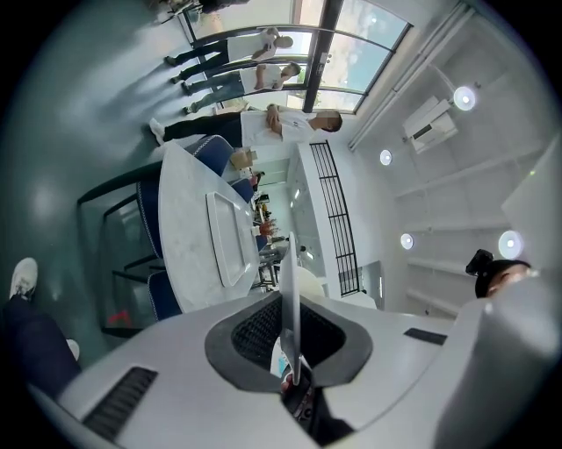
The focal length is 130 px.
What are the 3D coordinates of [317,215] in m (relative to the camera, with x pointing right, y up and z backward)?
(1.178, 0.373, -4.504)

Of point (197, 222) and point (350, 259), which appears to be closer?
point (197, 222)

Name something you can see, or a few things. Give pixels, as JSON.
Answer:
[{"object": "plate", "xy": [287, 264]}]

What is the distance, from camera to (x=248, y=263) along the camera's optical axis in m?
0.875

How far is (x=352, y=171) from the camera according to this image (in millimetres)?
4572

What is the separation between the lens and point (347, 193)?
4539mm

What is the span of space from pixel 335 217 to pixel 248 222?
400.2cm

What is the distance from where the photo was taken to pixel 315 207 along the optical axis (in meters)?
4.526

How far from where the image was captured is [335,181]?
14.997 ft

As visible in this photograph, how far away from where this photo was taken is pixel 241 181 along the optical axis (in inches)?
39.77

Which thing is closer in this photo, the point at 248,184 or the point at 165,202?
the point at 165,202

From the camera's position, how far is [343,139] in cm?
458.0

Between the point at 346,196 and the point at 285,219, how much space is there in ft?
10.239

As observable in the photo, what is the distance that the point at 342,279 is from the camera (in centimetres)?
442.8

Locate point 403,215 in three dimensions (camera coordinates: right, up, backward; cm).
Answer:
(419.2, 37.7, -370.0)

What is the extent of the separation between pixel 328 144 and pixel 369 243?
4.160 metres

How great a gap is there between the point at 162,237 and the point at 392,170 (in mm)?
5630

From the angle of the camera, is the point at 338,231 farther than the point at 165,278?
Yes
